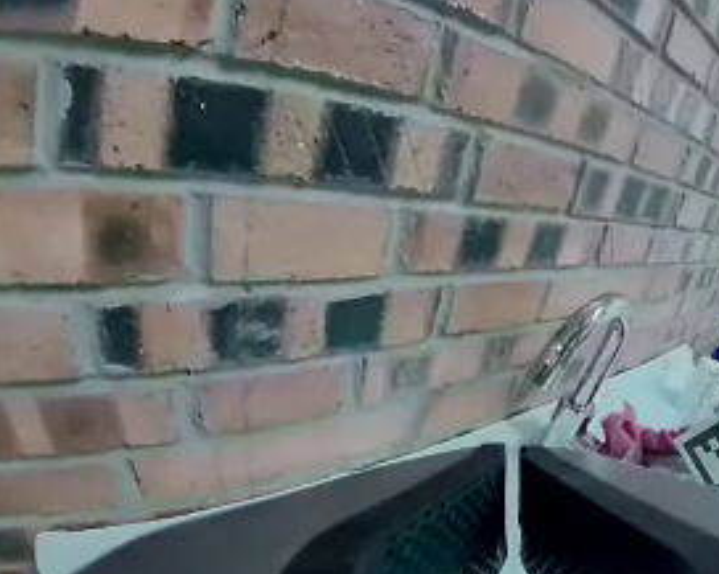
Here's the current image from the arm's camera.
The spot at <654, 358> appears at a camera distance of 61.0 centimeters.
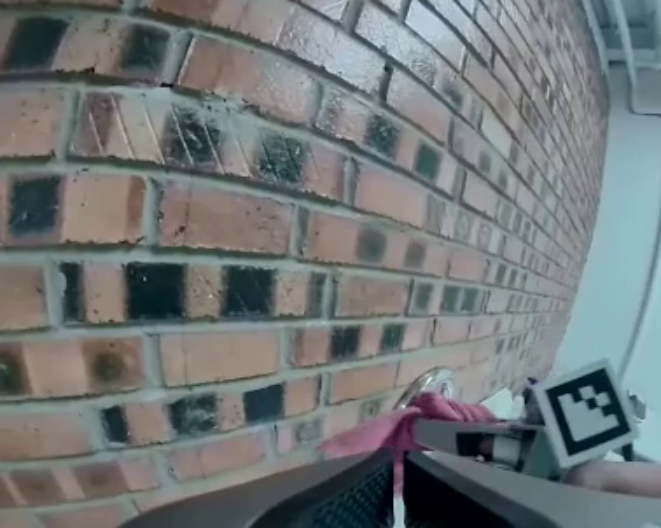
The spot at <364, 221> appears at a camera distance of 29.3 centimeters.
